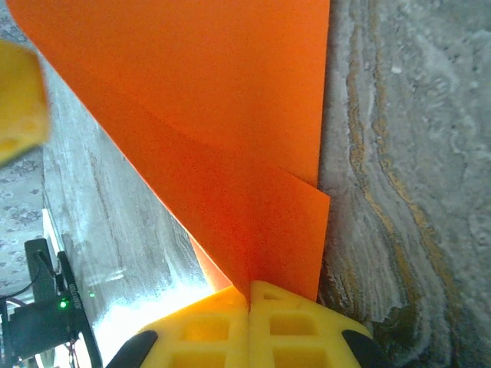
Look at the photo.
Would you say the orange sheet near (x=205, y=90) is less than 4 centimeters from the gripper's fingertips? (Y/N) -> N
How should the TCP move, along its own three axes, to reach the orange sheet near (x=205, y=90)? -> left by 1.3 centimeters / up by 6.0 centimeters / forward by 2.1 centimeters
